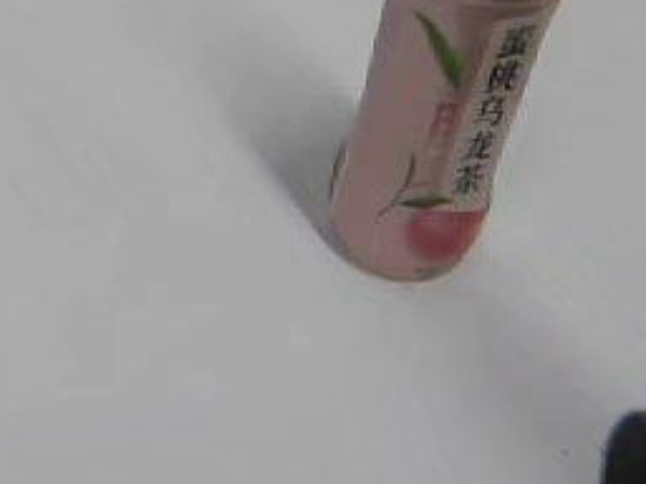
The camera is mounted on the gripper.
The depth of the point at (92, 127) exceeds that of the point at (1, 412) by 10.3 cm.
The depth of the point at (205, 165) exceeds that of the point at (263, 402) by 7.6 cm.
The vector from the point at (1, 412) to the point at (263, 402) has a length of 9.4 cm.
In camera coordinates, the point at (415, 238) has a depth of 48.5 cm.
